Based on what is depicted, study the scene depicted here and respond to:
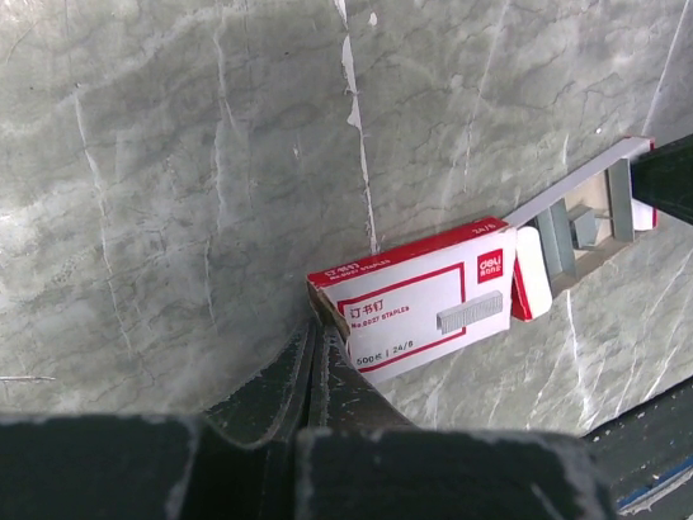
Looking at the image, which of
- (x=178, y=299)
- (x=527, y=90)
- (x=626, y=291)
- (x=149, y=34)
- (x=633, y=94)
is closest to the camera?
(x=149, y=34)

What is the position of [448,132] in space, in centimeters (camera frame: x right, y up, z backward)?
(3.1, 3.8, -15.1)

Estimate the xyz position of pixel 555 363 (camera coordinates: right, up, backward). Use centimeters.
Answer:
(8.9, -4.4, -21.0)

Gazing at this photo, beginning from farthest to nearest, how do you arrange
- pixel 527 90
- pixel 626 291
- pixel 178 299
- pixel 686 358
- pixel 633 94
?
pixel 686 358
pixel 626 291
pixel 633 94
pixel 527 90
pixel 178 299

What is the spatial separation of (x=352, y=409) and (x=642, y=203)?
0.157m

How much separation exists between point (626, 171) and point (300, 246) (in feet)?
0.404

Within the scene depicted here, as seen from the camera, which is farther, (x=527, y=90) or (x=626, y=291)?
(x=626, y=291)

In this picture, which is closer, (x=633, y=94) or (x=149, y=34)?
(x=149, y=34)

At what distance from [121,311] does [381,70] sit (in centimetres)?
9.4

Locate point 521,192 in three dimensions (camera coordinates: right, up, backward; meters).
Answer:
(0.059, 0.023, -0.171)

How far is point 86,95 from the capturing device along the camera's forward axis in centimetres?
10.8

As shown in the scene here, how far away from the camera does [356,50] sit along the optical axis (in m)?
0.130

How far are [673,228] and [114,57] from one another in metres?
0.221

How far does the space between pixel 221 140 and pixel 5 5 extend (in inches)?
1.93

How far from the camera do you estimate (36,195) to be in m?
0.110

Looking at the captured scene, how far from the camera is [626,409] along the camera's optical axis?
0.815ft

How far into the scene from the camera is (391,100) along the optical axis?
13.9cm

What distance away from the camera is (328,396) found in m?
0.089

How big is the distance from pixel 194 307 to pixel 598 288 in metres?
0.162

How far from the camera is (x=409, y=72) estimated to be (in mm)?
139

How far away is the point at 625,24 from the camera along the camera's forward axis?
0.166 meters

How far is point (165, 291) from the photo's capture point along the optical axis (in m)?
0.130

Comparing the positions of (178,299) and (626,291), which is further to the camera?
(626,291)
